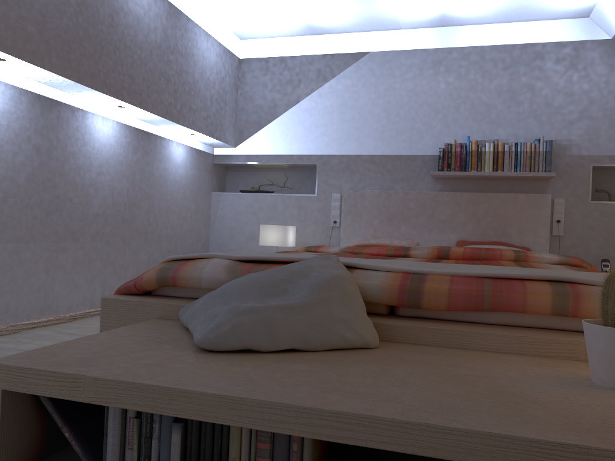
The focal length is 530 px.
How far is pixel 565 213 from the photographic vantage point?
416cm

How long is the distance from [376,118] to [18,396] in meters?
3.89

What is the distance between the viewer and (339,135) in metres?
4.68

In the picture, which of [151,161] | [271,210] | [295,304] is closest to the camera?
[295,304]

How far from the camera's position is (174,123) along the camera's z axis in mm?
3958

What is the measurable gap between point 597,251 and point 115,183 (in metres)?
3.60

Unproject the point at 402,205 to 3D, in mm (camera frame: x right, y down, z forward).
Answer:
(785, -207, 4418)

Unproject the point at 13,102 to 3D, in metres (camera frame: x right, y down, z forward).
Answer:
(-1.54, -0.67, 2.79)

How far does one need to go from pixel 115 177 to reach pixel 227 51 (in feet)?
5.70

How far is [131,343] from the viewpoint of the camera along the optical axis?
4.44ft

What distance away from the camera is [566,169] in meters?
4.17

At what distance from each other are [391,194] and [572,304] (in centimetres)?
302

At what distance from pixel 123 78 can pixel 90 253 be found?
3.70 feet

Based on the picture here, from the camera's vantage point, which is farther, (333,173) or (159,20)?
(333,173)

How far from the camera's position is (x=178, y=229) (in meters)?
4.46

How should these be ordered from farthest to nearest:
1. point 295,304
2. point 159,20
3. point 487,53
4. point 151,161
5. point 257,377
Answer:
point 487,53 → point 151,161 → point 159,20 → point 295,304 → point 257,377

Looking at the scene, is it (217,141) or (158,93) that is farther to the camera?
(217,141)

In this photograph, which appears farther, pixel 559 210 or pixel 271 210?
pixel 271 210

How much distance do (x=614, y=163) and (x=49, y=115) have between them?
396cm

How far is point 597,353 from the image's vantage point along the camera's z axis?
1.14 m

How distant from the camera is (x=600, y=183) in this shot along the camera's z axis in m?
4.37

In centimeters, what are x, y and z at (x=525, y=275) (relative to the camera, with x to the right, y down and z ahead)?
(66, 14, 162)

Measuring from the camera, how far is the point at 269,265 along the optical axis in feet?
6.07
